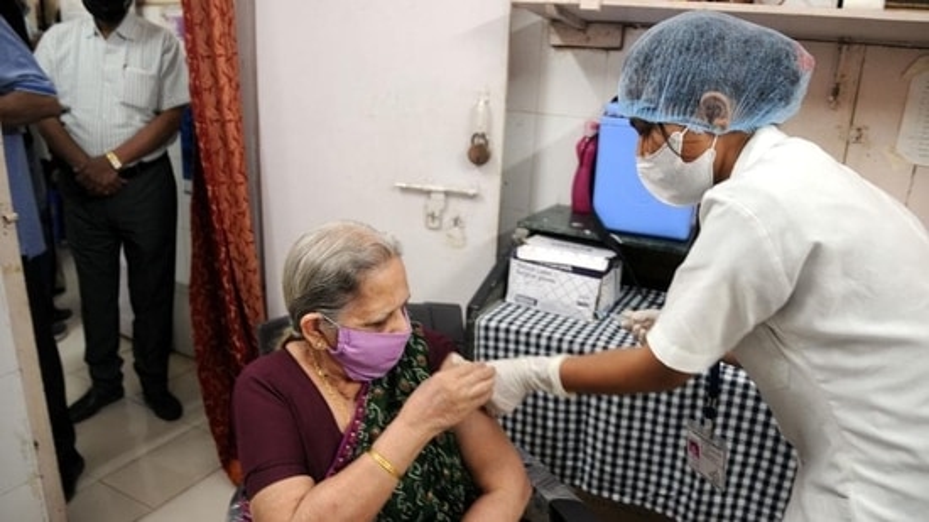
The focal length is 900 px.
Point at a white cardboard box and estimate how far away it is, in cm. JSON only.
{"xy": [565, 277], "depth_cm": 177.3}
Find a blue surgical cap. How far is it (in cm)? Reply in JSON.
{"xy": [713, 75], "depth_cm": 120.0}
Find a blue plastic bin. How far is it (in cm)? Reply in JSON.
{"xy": [630, 190], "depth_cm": 183.6}
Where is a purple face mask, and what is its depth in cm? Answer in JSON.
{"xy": [369, 350], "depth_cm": 132.8}
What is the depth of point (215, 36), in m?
2.018
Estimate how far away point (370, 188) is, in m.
2.198
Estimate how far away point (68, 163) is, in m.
2.333
